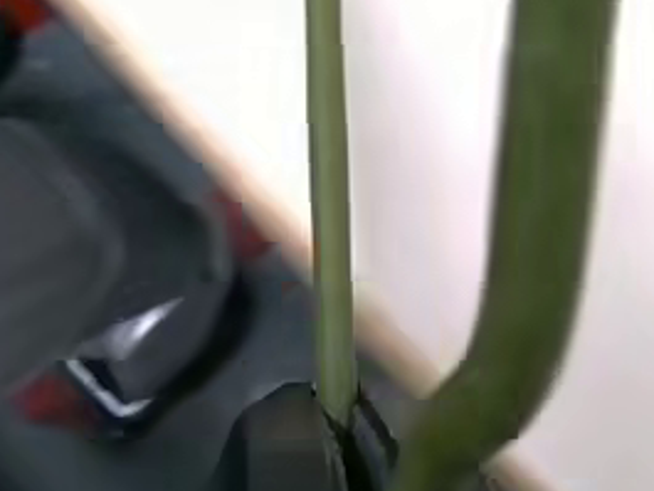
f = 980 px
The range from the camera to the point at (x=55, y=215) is 32.6 centimeters.
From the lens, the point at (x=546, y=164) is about 5.5 centimeters away.
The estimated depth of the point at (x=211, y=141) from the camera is 12.4 centimeters.
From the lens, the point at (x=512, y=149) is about 5.6 centimeters away.
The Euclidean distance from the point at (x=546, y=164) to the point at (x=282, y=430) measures 3.5 centimeters.
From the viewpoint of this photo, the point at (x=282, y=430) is 7.9 centimeters away.
